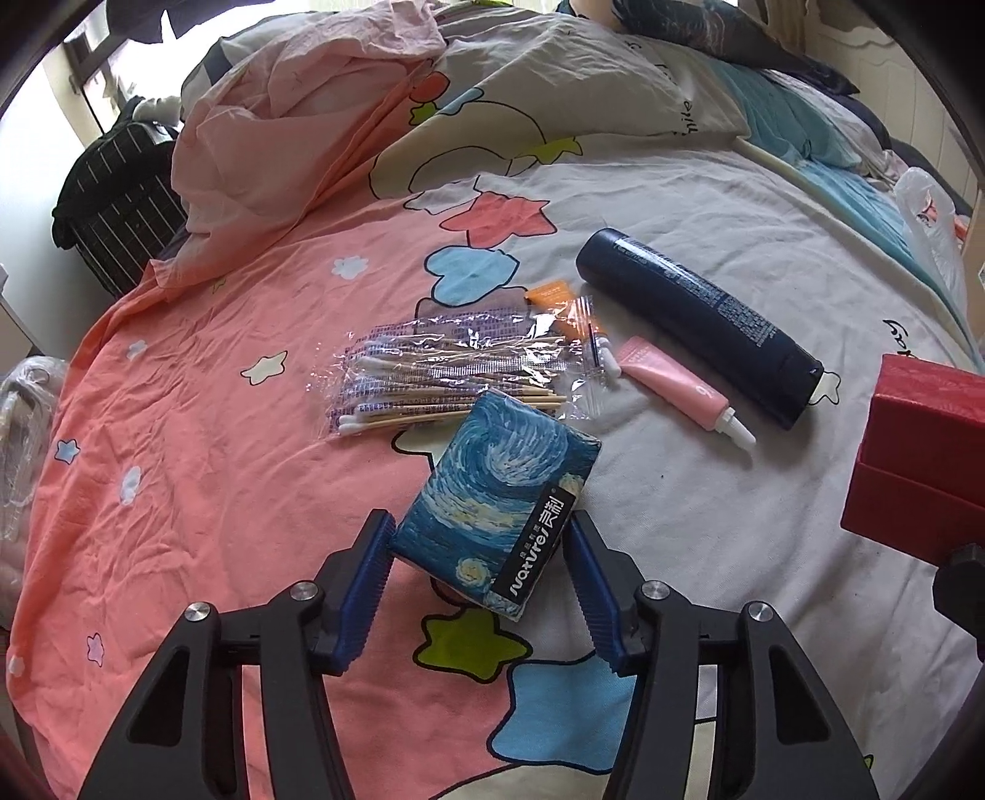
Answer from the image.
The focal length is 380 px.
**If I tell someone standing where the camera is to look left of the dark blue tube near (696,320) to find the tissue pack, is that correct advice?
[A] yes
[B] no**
A

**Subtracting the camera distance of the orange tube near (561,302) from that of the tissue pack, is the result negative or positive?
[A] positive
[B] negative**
B

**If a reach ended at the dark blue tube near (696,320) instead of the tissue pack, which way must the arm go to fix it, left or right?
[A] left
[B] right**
A

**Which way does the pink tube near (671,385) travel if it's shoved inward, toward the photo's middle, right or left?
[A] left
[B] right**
A

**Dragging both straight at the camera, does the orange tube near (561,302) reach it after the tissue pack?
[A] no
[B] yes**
B

